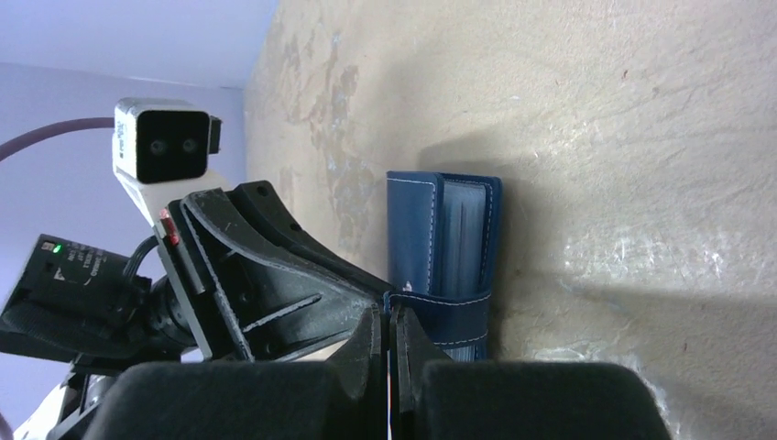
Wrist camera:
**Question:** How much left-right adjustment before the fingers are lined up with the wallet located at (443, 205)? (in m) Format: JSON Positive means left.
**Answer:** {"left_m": -0.02}

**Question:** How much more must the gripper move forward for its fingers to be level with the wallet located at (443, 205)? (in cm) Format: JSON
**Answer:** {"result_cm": 3}

